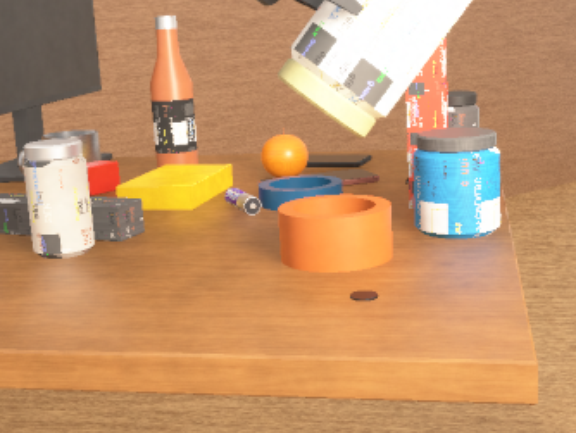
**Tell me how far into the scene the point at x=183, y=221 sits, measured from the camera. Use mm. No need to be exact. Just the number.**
1000

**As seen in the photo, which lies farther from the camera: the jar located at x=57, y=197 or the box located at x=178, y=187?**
box

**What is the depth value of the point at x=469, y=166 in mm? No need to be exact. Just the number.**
834

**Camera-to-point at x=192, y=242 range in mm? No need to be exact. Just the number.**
903

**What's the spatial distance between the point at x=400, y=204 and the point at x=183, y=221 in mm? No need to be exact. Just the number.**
251

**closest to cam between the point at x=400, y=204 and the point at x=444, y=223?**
point at x=444, y=223

